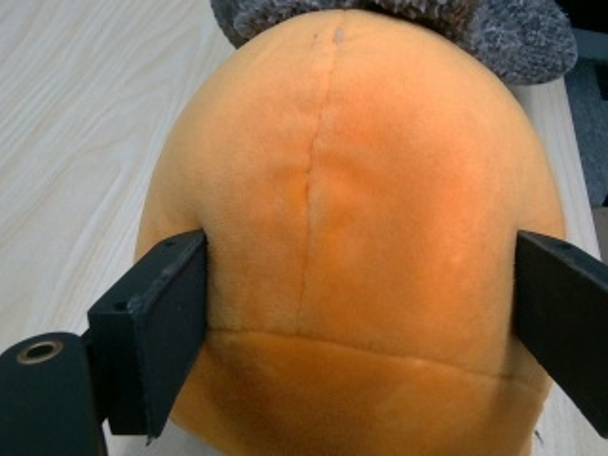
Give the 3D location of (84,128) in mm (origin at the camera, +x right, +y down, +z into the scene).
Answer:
(-119, -54, 229)

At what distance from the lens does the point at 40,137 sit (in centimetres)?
22.7

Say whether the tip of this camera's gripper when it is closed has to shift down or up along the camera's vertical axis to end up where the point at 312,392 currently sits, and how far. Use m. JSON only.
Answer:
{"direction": "down", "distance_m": 0.024}

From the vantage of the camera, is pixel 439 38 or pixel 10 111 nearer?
pixel 439 38

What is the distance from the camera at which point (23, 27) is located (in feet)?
0.939

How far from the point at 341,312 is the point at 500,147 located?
0.049 metres

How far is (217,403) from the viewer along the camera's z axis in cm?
8.8

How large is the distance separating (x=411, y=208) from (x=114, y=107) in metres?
0.214

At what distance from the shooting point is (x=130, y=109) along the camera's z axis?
23.6 cm

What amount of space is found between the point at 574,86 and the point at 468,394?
145.9 cm

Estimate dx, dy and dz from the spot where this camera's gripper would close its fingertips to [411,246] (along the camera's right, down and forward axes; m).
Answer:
(0.006, -0.004, -0.035)

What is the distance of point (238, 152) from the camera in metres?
0.086

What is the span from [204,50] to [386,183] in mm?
228

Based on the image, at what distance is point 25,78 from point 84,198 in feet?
0.366

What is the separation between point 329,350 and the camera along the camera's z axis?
78 mm

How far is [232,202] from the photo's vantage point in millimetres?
85

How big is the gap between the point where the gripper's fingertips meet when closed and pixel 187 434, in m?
0.084

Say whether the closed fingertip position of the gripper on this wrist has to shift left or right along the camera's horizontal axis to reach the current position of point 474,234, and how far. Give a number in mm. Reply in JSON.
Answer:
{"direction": "right", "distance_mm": 18}

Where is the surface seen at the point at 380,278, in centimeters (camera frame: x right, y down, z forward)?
(1.5, 1.0, 7.8)

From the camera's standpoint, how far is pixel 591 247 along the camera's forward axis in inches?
6.98

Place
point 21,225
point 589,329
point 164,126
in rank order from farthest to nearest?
point 164,126
point 21,225
point 589,329

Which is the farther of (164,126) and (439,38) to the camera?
(164,126)

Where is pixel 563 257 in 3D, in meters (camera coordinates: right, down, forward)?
(0.048, 0.005, 0.073)

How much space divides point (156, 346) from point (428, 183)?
56 millimetres

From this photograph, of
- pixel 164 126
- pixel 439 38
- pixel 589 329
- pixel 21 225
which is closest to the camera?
pixel 589 329

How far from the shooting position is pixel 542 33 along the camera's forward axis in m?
0.180

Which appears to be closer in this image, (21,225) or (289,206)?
(289,206)
